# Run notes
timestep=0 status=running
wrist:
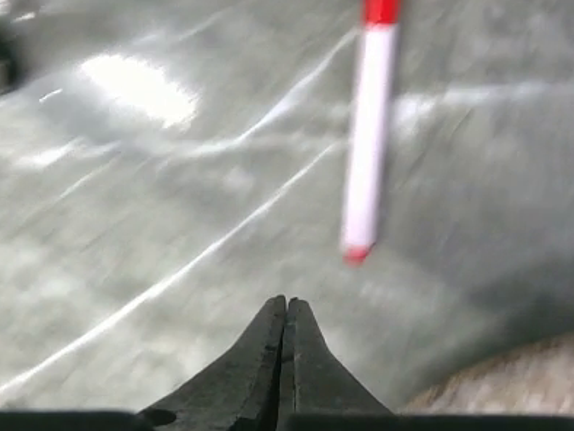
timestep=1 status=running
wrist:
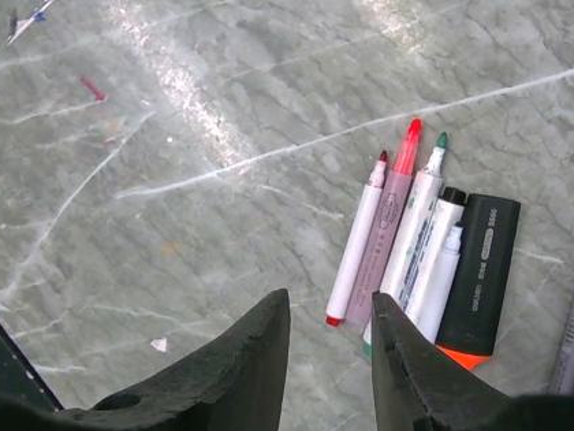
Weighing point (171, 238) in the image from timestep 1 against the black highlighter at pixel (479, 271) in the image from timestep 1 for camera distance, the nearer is the black highlighter at pixel (479, 271) in the image from timestep 1.
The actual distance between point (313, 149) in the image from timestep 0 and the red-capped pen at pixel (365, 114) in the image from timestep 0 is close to 0.8 in.
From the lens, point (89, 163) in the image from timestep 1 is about 11.5 in away.
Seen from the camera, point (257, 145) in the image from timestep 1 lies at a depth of 10.6 in.
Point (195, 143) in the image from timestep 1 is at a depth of 10.9 in.
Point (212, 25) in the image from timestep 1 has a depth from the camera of 10.6 in.
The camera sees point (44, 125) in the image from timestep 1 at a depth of 11.7 in.
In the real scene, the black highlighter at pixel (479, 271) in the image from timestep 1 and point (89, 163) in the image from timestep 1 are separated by 8.0 in, point to point.
